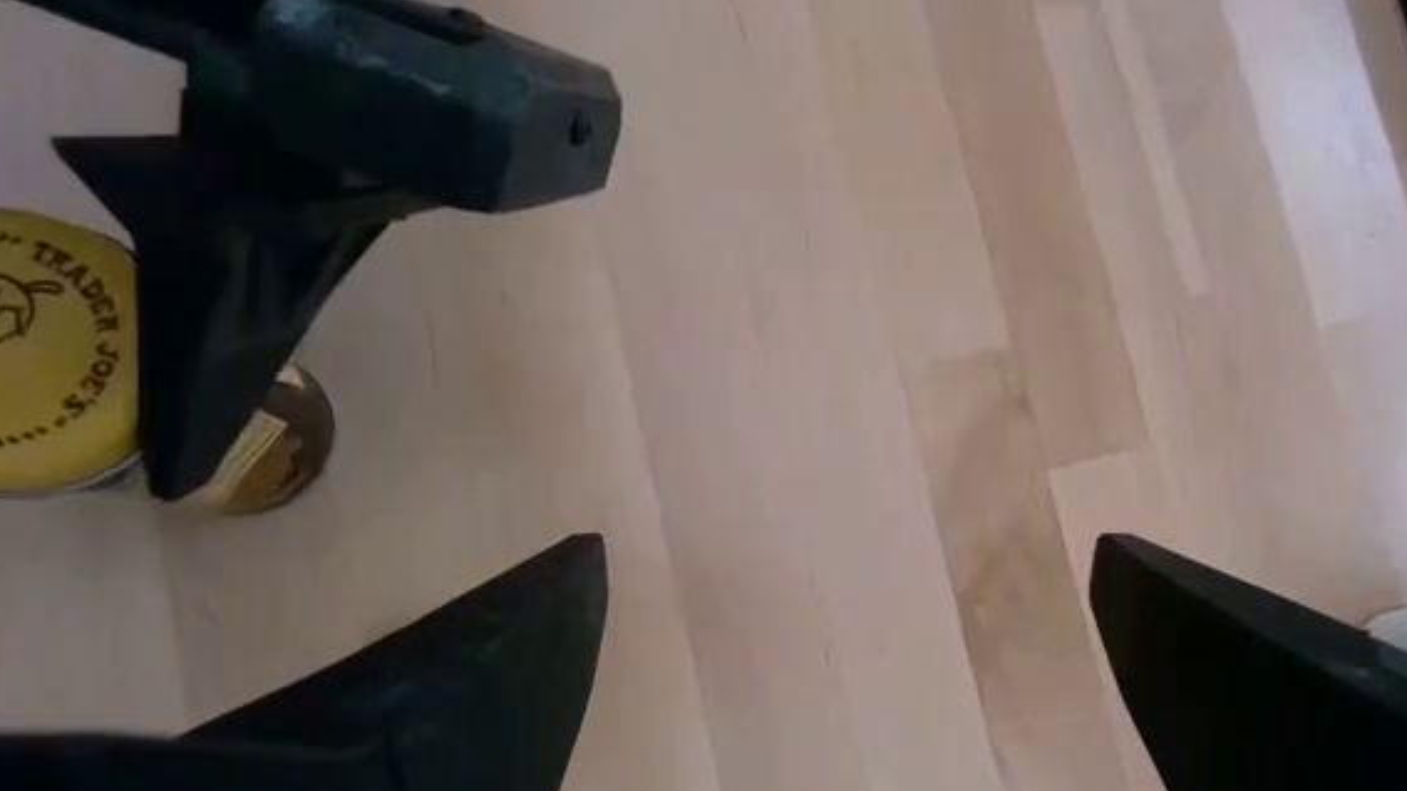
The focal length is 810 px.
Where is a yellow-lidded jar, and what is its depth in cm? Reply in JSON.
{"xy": [60, 269], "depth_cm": 13.9}
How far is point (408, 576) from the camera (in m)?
0.244
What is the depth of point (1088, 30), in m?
0.326
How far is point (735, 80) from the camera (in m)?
0.288
